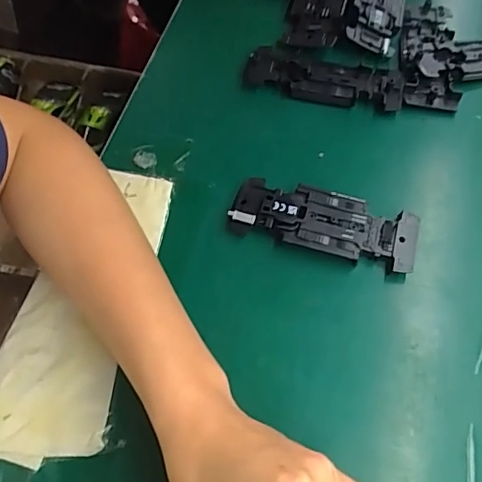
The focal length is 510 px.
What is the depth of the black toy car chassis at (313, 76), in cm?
42.0
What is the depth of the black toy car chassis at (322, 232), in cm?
35.0
